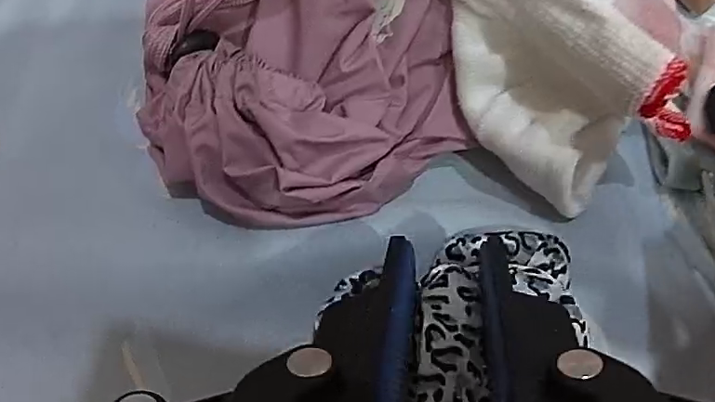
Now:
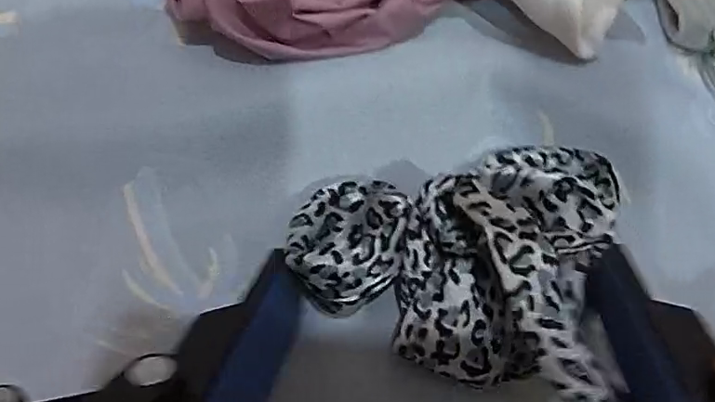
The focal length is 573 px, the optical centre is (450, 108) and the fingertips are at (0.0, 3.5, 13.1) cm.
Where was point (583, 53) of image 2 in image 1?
[570, 212]
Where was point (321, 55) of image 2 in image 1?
[310, 222]
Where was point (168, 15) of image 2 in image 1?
[152, 160]
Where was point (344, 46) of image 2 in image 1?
[333, 212]
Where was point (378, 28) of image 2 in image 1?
[368, 196]
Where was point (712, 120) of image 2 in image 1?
[691, 262]
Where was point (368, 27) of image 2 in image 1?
[357, 196]
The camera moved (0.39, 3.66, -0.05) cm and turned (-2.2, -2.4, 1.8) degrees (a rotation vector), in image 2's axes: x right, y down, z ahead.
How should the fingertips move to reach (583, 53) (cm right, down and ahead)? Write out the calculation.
Same point in image 1: (570, 212)
Lens distortion: small
Corrected for the turn = (570, 212) rotated by (2.2, 2.4, -1.8) degrees = (597, 186)
Shift in y = 186 - 53 = 133 px
Pixels from centre = 186 - 108 = 78 px
Depth = (focal length * move down - pixels from centre * move ahead) / shift = (573 * 3.66 - 78 * (-0.05)) / 133 = (2097.18 - (-3.9)) / 133 = 2101.08 / 133 = 15.8 cm
Right of the camera = (x - centre x) * depth / focal length = (583 - 450) * 15.8 / 573 = 3.7 cm
Down from the camera = (y - centre y) * depth / focal length = (53 - 108) * 15.8 / 573 = -1.5 cm
Offset = (right, down, depth) - fingertips = (3.7, -1.5, 15.8) - (0.0, 3.5, 13.1) = (3.7, -5.0, 2.7) cm
Between the fingers? no
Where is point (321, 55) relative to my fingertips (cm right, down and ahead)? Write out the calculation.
Same point in image 1: (310, 222)
Lens distortion: small
Corrected for the turn = (310, 222) rotated by (2.2, 2.4, -1.8) degrees = (339, 202)
Shift in y = 202 - 55 = 147 px
Pixels from centre = 202 - 108 = 94 px
Depth = (focal length * move down - pixels from centre * move ahead) / shift = (573 * 3.66 - 94 * (-0.05)) / 147 = (2097.18 - (-4.7)) / 147 = 2101.88 / 147 = 14.3 cm
Right of the camera = (x - centre x) * depth / focal length = (321 - 450) * 14.3 / 573 = -3.2 cm
Down from the camera = (y - centre y) * depth / focal length = (55 - 108) * 14.3 / 573 = -1.3 cm
Offset = (right, down, depth) - fingertips = (-3.2, -1.3, 14.3) - (0.0, 3.5, 13.1) = (-3.2, -4.8, 1.2) cm
Between the fingers? no
